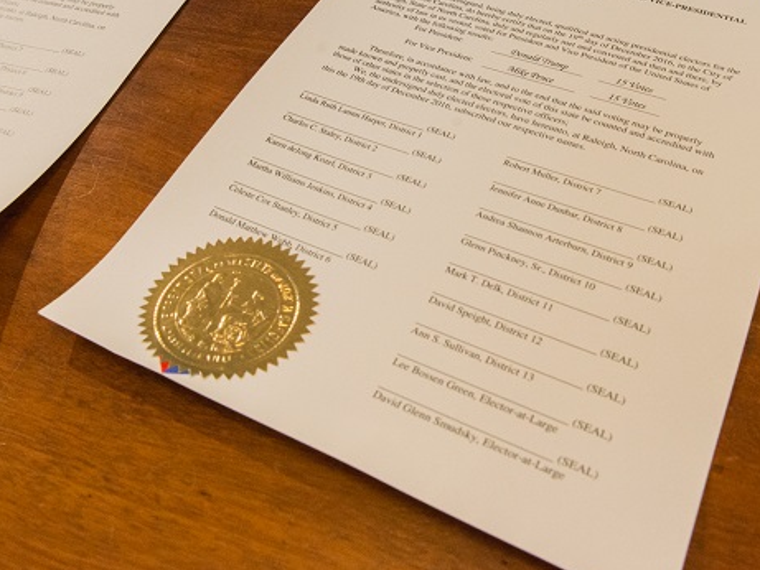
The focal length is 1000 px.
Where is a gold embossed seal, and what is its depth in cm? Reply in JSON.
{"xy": [229, 308], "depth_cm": 33.5}
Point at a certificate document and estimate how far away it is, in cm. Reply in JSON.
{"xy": [506, 200], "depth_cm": 34.6}
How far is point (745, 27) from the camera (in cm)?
38.9
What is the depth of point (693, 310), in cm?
31.6
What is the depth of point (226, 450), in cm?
30.8
